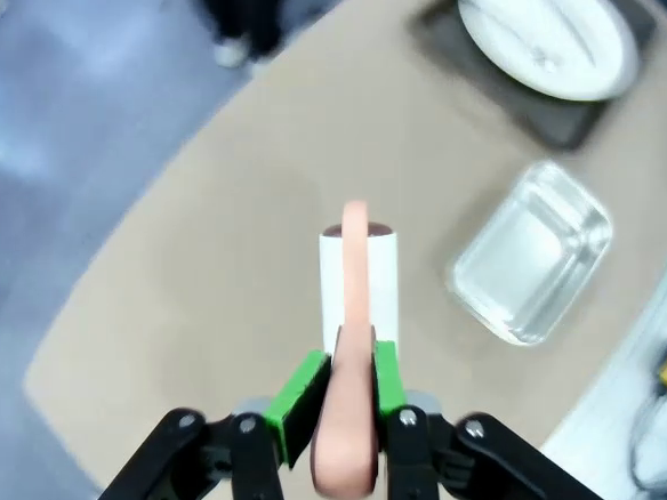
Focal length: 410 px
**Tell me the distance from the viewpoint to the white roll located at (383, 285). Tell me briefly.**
20.5 centimetres, roughly.

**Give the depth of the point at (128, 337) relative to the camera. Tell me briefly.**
That's 48.1 centimetres.

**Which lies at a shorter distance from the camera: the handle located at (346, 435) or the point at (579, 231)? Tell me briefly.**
the handle located at (346, 435)

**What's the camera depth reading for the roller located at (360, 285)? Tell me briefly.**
Depth: 17.7 centimetres.

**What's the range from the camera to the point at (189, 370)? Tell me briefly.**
About 46.9 centimetres.

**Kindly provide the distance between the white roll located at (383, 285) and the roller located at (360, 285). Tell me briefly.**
About 3.1 centimetres apart.

